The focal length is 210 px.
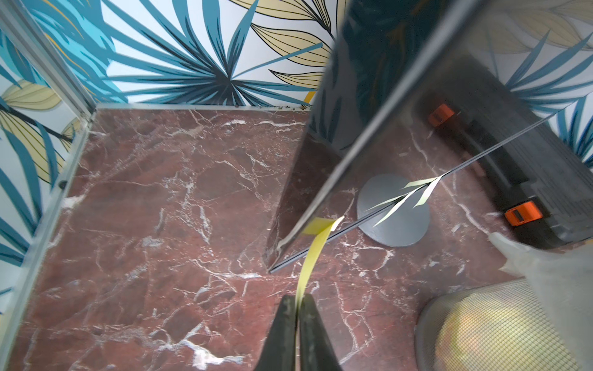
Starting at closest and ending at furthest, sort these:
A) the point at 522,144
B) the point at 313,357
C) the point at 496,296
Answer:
the point at 313,357 < the point at 496,296 < the point at 522,144

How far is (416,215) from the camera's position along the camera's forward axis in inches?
17.55

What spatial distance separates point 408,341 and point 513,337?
0.163 m

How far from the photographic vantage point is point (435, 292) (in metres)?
0.388

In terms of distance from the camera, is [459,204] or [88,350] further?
[459,204]

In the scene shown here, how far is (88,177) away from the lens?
1.225 ft

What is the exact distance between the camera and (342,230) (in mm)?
385

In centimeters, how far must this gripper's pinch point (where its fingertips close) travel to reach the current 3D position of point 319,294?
28.5

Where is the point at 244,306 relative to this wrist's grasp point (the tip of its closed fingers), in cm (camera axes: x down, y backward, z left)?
(12.7, -22.7, 8.0)

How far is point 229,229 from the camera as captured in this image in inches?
14.75

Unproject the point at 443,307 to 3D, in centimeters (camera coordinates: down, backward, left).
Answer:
(18.2, -33.0, -23.5)

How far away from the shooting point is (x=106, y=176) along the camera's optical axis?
38.0 centimetres

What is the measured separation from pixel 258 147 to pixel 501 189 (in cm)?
58.7

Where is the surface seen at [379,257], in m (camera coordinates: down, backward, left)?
(0.131, -0.401, -0.161)

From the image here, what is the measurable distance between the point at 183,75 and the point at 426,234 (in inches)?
24.44

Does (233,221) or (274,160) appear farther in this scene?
(274,160)

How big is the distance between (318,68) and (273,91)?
124mm

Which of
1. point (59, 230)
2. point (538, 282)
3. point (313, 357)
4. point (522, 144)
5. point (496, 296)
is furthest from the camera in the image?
point (522, 144)

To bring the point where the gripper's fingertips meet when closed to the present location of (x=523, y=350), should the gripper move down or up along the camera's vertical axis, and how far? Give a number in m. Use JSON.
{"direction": "down", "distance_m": 0.099}

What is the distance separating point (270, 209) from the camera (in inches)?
16.02

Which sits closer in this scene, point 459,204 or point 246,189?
point 246,189

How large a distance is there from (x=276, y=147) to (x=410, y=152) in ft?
1.173

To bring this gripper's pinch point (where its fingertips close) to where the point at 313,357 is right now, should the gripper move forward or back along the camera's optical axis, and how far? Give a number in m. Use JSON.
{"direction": "back", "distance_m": 0.035}

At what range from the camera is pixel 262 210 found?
40.3 cm

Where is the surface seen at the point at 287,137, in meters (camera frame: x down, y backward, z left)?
(-0.107, -0.503, 0.021)

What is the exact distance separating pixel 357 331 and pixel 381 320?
48mm

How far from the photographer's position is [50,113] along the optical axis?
0.401 m
